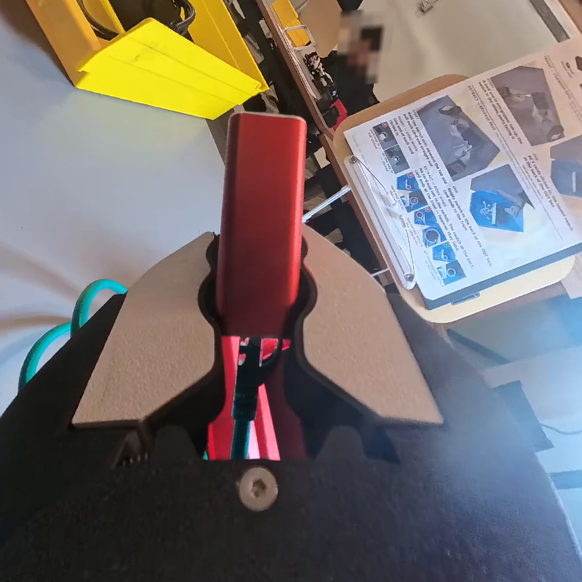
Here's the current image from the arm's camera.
**When you look at this picture and think about how far things are from the camera, which would you say is nearer, the instruction board at pixel 503,182 or the yellow bin at pixel 163,67? Tell me briefly.**
The yellow bin, by the look of it.

**does the red switch at pixel 260,217 exceed 5 inches in distance from the camera
Answer yes or no.**
no

**Who's farther from the camera here, the spot at 464,578 or the spot at 318,425? Answer in a sentence.**
That would be the spot at 318,425.

**please estimate depth for the spot at 549,387
Tell me briefly.**
119.4 inches from the camera.

**When you look at this picture and think about how far things are from the camera, which would you say is nearer, the spot at 133,33 or the spot at 419,171? Answer in a sentence.**
The spot at 133,33 is the nearer one.

